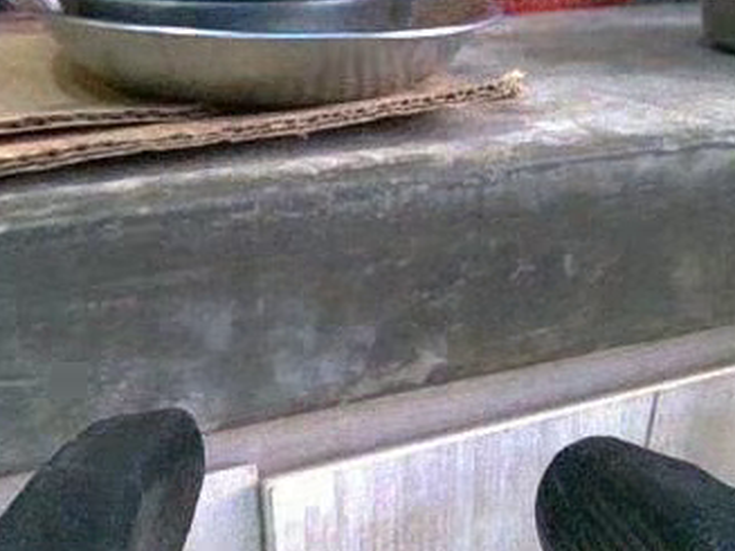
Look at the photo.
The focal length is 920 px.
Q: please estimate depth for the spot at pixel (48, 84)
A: 0.358 m
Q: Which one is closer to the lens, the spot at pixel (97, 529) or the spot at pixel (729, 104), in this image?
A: the spot at pixel (97, 529)
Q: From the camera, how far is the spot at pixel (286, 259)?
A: 0.269 m
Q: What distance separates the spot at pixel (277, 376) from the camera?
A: 0.283 m
